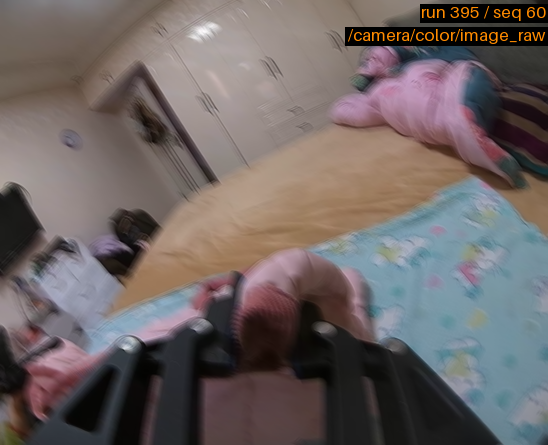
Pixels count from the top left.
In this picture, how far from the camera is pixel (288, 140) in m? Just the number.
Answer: 2.50
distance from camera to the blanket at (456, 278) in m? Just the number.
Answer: 0.30
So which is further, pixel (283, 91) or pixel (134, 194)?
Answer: pixel (134, 194)
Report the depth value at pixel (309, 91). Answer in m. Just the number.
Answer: 2.21
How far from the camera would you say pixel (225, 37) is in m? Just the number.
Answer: 1.87
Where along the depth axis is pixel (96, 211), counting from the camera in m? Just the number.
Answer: 1.94
